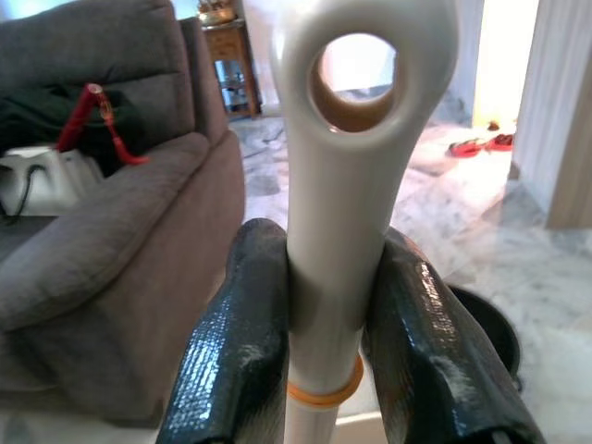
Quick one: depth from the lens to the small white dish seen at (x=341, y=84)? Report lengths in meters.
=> The camera can't see the small white dish from here.
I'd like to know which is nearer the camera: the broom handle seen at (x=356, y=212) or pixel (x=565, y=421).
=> the broom handle seen at (x=356, y=212)
